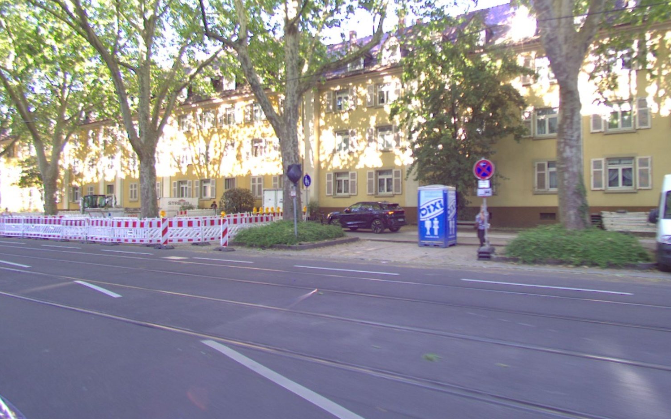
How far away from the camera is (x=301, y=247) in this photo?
53.6 feet

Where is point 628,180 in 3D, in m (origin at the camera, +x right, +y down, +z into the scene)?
(14.85, -1.44, 21.73)

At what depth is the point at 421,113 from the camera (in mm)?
24090

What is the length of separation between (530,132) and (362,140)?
1093 centimetres

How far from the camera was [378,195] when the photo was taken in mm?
29588

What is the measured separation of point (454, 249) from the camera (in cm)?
1592

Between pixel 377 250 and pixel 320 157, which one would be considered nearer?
pixel 377 250

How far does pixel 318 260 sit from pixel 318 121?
20.7 metres

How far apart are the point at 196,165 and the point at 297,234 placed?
2540cm

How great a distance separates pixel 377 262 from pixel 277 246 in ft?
17.0

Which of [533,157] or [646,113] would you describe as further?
[533,157]

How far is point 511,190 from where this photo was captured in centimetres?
2461

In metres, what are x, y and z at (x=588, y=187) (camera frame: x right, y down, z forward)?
(7.47, -0.62, 12.71)

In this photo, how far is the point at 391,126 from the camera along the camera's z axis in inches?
1142

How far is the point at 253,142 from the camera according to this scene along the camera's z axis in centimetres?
3598

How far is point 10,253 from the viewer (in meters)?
16.4

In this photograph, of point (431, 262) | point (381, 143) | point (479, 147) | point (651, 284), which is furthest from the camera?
point (381, 143)

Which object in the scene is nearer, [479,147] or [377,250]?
[377,250]

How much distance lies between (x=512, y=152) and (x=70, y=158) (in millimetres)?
48268

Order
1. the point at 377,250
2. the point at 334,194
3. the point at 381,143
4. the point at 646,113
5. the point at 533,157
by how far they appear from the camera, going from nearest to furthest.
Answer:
the point at 377,250
the point at 646,113
the point at 533,157
the point at 381,143
the point at 334,194

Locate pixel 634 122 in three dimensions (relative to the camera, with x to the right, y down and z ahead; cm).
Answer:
(1489, -419, 2122)

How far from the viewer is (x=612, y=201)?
857 inches

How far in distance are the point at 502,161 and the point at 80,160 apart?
45446 millimetres
